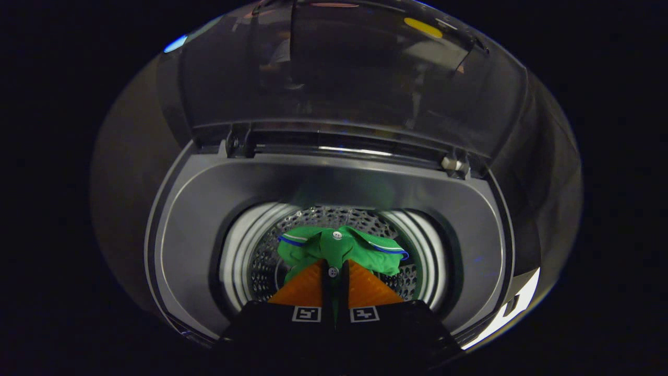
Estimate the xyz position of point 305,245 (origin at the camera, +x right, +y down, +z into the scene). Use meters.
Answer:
(-0.029, 0.053, 0.149)

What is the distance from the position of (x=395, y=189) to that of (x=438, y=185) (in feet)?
0.149

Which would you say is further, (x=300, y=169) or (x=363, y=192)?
(x=363, y=192)

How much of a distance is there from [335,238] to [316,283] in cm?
5.3

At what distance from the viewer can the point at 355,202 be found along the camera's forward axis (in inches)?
7.06

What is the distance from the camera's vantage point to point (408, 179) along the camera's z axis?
5.73 inches

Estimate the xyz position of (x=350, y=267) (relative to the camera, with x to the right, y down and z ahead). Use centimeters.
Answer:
(1.0, 6.3, 12.0)

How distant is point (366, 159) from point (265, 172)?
8.9cm

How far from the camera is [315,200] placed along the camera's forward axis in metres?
0.177

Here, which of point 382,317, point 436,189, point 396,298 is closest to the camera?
point 382,317

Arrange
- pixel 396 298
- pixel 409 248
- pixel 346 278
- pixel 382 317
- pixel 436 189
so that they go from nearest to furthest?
pixel 382 317 → pixel 396 298 → pixel 346 278 → pixel 436 189 → pixel 409 248

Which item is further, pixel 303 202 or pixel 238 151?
pixel 303 202

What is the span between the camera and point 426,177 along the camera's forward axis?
0.465 feet

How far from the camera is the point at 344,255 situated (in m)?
0.136

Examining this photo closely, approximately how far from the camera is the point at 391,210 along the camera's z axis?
0.645 feet

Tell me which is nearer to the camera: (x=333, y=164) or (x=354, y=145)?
(x=333, y=164)

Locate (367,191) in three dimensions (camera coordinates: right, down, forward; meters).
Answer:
(0.029, -0.004, 0.164)

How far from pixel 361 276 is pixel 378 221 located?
0.104 meters

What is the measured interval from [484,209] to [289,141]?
0.222 metres

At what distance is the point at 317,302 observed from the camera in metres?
0.077

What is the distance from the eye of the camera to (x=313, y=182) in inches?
6.04

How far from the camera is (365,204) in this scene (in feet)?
0.597

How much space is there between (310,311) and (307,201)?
0.130 m
